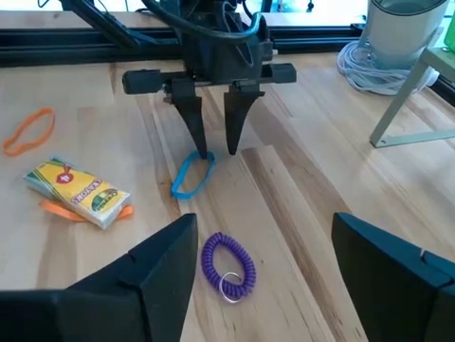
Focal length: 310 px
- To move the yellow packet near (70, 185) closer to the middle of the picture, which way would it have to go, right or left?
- right
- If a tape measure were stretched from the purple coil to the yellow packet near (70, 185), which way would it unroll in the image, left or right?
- left
